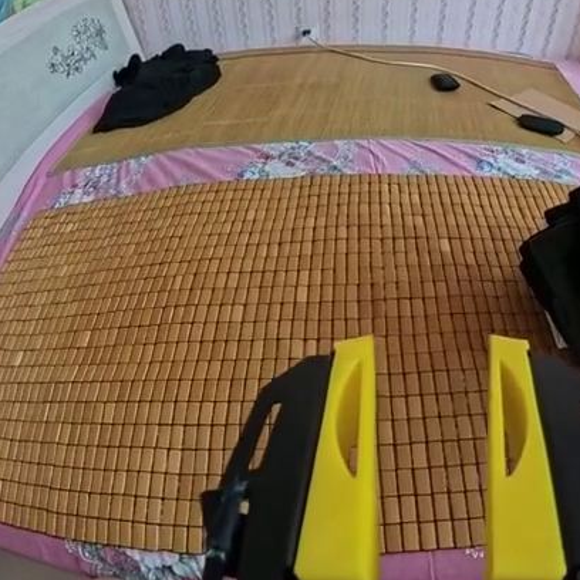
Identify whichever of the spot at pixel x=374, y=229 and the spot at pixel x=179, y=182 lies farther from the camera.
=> The spot at pixel x=179, y=182
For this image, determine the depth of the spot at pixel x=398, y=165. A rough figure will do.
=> 42in
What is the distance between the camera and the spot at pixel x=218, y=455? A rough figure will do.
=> 26in
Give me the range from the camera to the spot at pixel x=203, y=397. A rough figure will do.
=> 29in
